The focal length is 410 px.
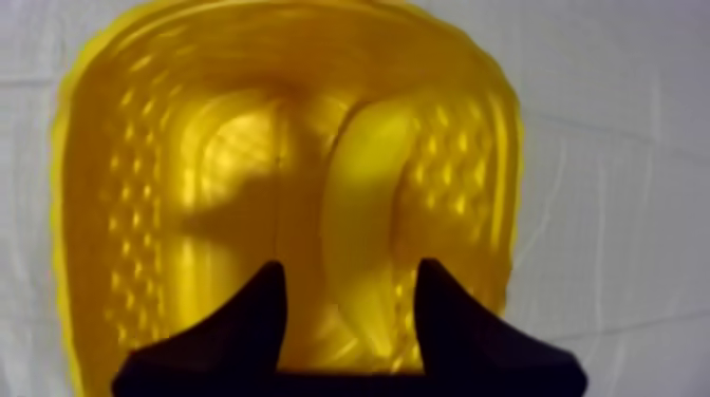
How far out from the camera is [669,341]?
345 mm

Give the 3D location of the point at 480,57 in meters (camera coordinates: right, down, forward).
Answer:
(0.077, -0.097, 0.260)

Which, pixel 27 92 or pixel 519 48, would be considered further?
pixel 519 48

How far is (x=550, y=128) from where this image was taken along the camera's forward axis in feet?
0.913

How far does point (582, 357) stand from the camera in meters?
0.310

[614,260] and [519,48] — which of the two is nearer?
[519,48]

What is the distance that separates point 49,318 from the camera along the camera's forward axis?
209 mm

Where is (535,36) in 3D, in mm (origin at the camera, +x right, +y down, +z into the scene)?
(125, -121, 269)

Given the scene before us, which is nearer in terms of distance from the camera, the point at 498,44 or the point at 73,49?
the point at 73,49

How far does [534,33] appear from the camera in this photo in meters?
0.268

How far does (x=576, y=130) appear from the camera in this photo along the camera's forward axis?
11.19 inches

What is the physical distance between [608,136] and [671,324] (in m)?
0.237

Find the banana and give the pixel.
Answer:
[365,201]

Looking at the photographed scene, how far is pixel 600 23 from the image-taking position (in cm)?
28.3

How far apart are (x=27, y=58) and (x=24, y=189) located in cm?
8.7

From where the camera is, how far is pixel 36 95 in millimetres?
195

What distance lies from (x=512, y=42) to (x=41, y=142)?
1.071 ft

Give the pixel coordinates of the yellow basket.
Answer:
[127, 211]

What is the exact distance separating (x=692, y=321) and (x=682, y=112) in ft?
0.799
